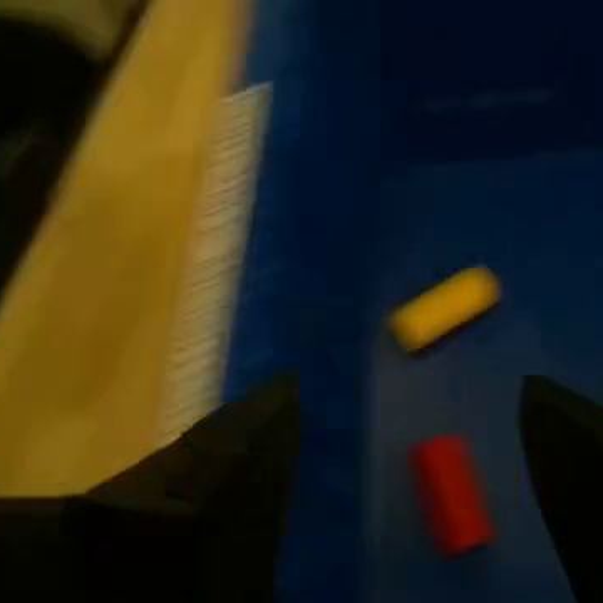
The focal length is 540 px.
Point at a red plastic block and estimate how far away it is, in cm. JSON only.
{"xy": [451, 499], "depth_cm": 28.9}
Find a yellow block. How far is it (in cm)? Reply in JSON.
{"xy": [463, 295], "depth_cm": 34.0}
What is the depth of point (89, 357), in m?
0.393
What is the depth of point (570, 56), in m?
0.324
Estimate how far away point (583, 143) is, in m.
0.388
